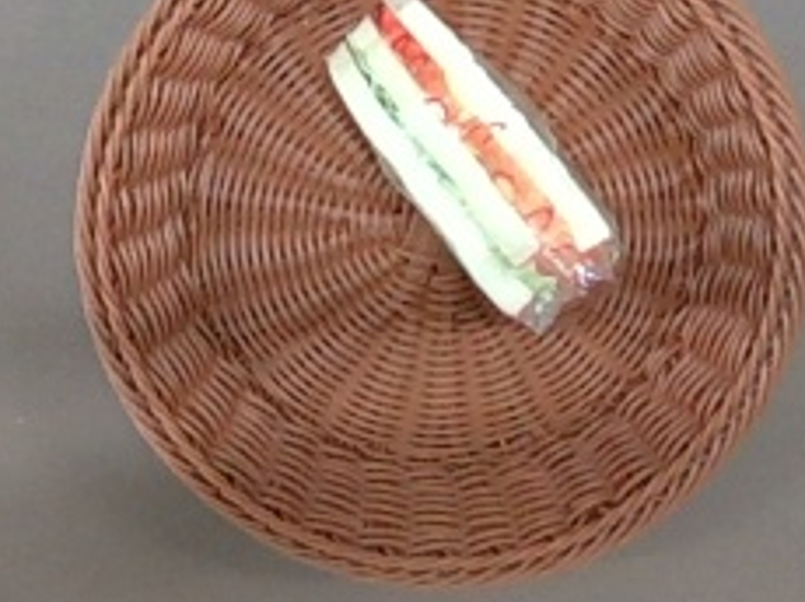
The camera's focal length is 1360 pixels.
### Because of the round reddish-brown basket located at (232,358), which side of the frame is the risky lane, left or right?
left

### If a lid made to fit the sandwich located at (474,152) were put over the round reddish-brown basket located at (232,358), would it be too small?
yes

